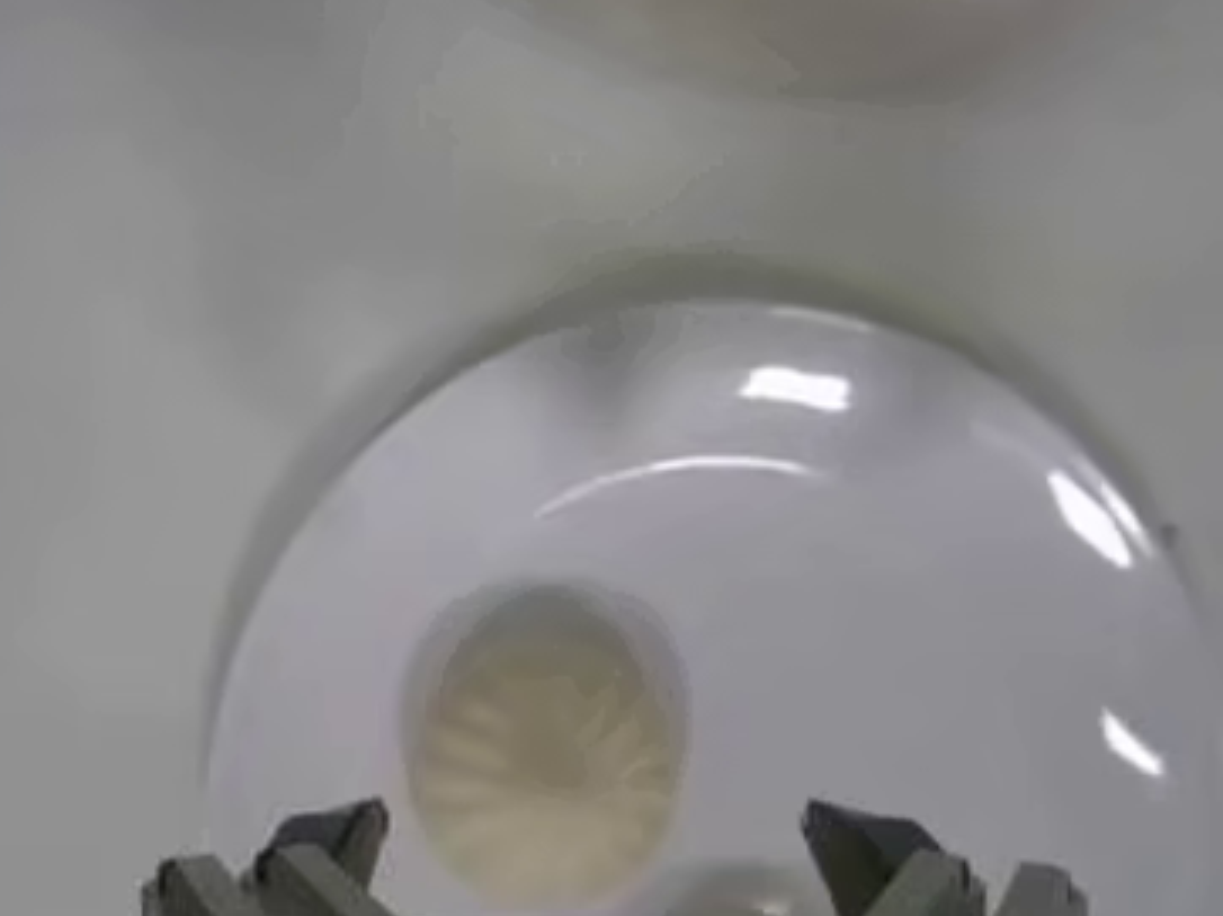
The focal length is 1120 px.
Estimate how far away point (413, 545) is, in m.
0.336
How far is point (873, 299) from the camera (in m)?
0.361
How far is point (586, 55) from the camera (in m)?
0.359
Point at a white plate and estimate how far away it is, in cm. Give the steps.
Pixel: (748, 464)
Edges: (314, 510), (1216, 815)
Apparent size = sqrt((1216 - 314)**2 + (815 - 510)**2) = 952 px
Actual size ~ 29.2 cm
Depth = focal length * actual size / apparent size = 1120 * 29.2 / 952 = 34.4 cm
